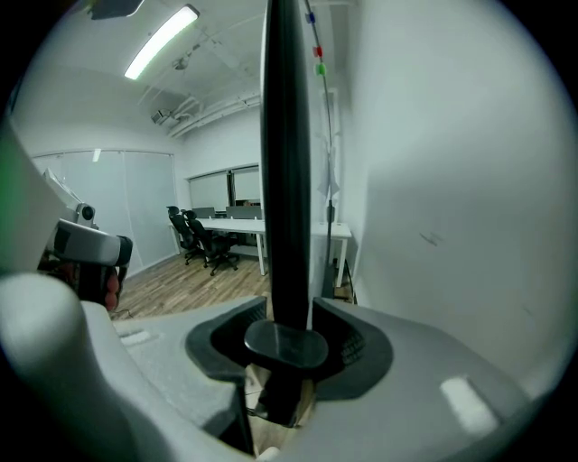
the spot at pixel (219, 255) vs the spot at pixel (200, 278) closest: The spot at pixel (200, 278)
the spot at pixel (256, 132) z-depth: 2.24 m
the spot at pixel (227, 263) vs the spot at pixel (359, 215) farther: The spot at pixel (227, 263)
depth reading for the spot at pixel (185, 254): 2.80 m
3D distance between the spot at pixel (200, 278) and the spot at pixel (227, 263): 0.64 m
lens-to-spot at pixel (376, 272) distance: 1.01 m
